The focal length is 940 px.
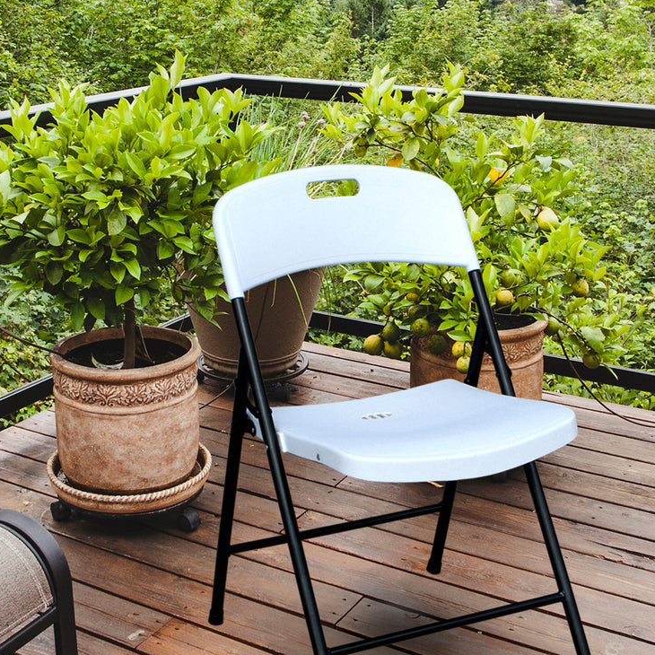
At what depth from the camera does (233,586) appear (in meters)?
2.24

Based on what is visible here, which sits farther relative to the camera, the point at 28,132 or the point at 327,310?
the point at 327,310

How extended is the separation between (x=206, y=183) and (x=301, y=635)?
1.09 m

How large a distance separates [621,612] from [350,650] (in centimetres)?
75

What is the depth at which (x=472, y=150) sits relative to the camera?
300 cm

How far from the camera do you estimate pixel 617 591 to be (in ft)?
7.24

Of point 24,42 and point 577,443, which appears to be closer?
point 577,443

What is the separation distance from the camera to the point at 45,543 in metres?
1.61

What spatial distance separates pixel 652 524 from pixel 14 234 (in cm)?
180

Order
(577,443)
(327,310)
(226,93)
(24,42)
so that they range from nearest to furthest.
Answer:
(226,93) < (577,443) < (327,310) < (24,42)

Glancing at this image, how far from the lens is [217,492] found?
2.70 metres

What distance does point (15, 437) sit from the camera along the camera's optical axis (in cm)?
303

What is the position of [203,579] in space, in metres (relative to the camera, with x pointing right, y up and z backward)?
(-0.30, -0.61, -2.27)

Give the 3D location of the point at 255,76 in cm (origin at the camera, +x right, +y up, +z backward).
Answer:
(-28, 99, -377)

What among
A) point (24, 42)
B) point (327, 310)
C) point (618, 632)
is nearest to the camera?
point (618, 632)

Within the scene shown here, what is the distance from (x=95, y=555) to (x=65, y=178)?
93cm

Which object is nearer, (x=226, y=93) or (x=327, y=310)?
(x=226, y=93)

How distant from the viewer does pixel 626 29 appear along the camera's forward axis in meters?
20.9

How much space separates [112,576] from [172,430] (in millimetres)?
385

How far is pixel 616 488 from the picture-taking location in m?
2.71

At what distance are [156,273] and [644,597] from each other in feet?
4.71

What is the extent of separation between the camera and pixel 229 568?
2319 millimetres

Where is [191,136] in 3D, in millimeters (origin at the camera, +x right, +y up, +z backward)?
(-322, 453, -2263)
